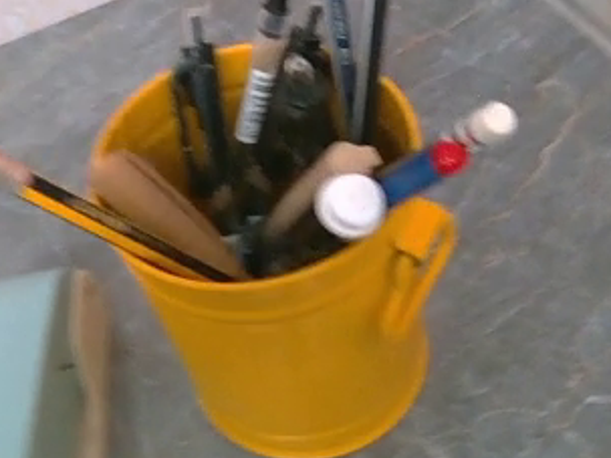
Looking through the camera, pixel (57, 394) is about 0.27m away.
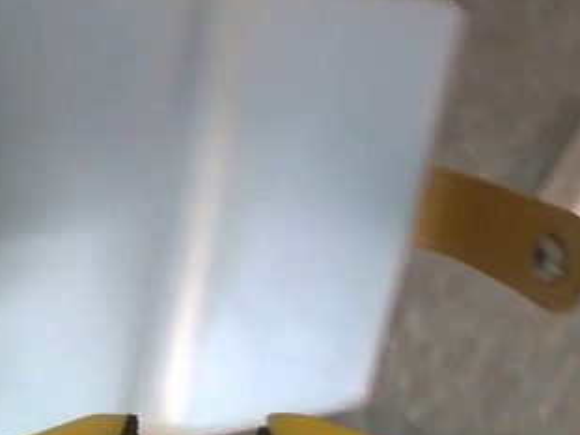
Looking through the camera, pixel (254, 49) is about 0.13m away.
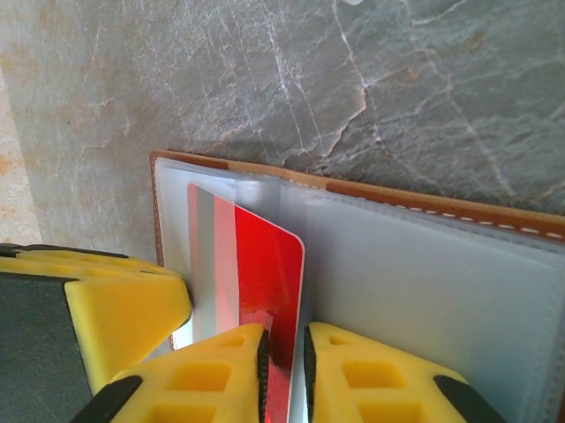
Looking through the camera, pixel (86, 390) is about 0.10m away.
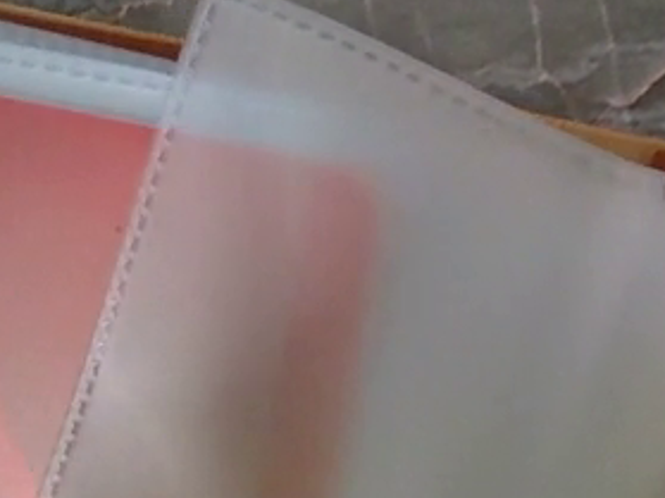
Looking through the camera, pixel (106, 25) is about 0.10m away.
